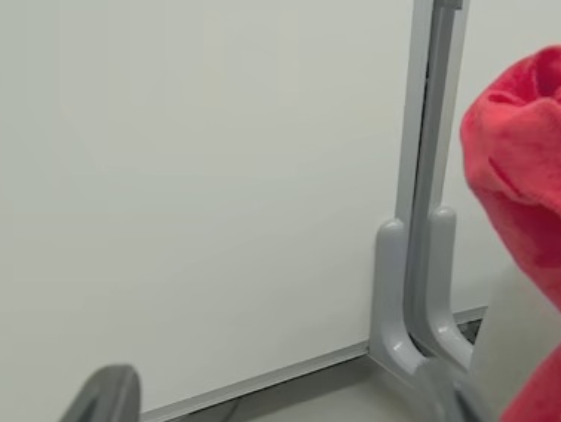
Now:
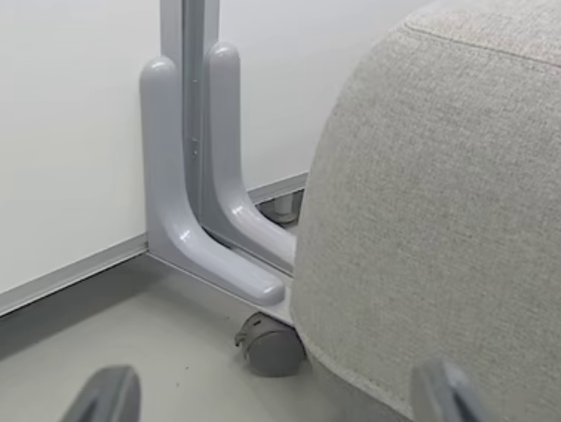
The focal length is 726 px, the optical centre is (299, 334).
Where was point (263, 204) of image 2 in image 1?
[464, 324]
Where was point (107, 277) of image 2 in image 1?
[335, 371]
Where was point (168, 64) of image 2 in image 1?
[399, 223]
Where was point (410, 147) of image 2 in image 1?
[535, 326]
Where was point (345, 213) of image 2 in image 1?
[493, 360]
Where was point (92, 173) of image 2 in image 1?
[334, 297]
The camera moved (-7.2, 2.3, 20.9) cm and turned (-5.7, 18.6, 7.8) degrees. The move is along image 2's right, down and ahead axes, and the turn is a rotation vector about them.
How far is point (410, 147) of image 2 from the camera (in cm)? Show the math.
In image 1: (535, 326)
Lens distortion: small
Corrected for the turn = (535, 326) rotated by (5.7, -18.6, -7.8) degrees = (285, 240)
Disparity in x = 285 - 410 = -125 px
Pixels from centre = 285 - 299 = -14 px
Depth = (focal length · move right - pixels from centre · move ahead) / disparity = (726 · (-7.2) - (-14) · 20.9) / (-125) = (-5227.2 - (-292.6)) / (-125) = -4934.6 / (-125) = 39.5 cm
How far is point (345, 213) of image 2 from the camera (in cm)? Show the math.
In image 1: (493, 360)
Lens distortion: small
Corrected for the turn = (493, 360) rotated by (5.7, -18.6, -7.8) degrees = (250, 278)
Disparity in x = 250 - 345 = -95 px
Pixels from centre = 250 - 299 = -49 px
Depth = (focal length · move right - pixels from centre · move ahead) / disparity = (726 · (-7.2) - (-49) · 20.9) / (-95) = (-5227.2 - (-1024.1)) / (-95) = -4203.1 / (-95) = 44.2 cm
